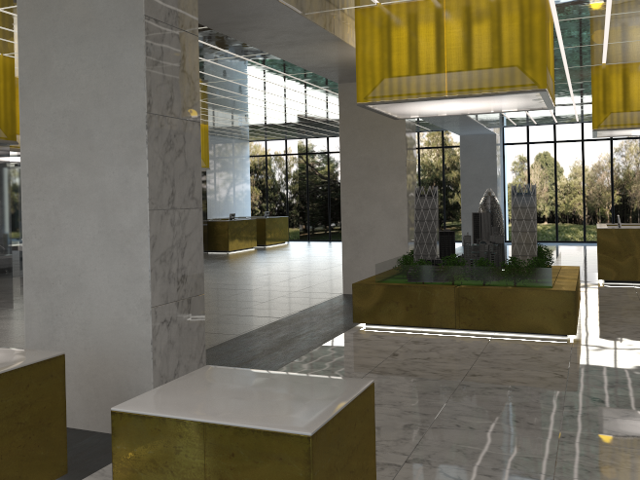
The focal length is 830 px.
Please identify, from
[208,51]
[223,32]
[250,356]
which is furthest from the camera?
[208,51]

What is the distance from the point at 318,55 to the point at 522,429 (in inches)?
392

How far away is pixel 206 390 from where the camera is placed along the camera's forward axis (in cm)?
569

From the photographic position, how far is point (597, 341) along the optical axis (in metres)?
15.4

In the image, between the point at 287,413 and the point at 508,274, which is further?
the point at 508,274

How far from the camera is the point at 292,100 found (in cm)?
2979

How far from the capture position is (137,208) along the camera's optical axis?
8.40 m

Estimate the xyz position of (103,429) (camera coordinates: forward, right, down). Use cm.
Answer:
(864, -227, 203)

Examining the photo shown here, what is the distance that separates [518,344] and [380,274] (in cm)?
278

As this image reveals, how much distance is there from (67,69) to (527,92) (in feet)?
29.0

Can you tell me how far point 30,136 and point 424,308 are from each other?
9093mm

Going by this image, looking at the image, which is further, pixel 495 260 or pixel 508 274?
pixel 495 260

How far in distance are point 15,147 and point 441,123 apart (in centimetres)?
1947

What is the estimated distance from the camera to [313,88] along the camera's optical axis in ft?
87.5

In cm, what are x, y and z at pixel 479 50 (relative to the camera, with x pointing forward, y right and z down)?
(1519, 261, -324)

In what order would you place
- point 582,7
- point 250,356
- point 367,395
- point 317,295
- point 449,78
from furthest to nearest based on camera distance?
point 317,295
point 582,7
point 449,78
point 250,356
point 367,395

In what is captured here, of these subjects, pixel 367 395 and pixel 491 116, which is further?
pixel 491 116

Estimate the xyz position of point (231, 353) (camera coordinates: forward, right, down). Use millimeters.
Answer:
(13414, -1402, 1819)

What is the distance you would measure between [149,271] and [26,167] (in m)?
1.88

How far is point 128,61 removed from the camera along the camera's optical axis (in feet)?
27.4

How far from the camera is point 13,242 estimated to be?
26.1m

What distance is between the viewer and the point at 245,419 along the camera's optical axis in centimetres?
501

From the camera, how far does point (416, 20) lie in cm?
1543
